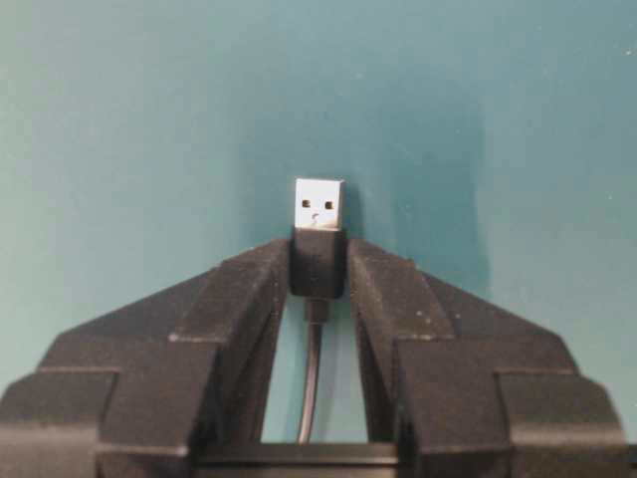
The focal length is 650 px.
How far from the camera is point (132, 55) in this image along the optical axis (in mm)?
163

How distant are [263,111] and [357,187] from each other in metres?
0.03

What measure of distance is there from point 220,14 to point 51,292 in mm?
86

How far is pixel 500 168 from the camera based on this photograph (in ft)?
0.56

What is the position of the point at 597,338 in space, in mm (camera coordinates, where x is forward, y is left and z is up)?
(179, -78, -25)

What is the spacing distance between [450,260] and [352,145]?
40 mm

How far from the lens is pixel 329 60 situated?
0.16m

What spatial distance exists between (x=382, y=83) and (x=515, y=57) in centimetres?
3.4

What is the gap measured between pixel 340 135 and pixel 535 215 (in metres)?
0.06

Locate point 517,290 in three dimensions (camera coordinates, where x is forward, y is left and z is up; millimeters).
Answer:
(176, -55, -11)

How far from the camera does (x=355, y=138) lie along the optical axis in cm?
16.7

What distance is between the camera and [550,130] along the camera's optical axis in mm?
167

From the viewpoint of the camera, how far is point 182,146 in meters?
0.17

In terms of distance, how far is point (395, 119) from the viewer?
0.546 ft

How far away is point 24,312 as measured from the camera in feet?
0.58

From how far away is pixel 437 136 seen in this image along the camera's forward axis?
167 millimetres

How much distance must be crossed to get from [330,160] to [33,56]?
0.261 ft

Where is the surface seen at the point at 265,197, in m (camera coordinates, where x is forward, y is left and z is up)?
(0.170, 0.013, 0.013)
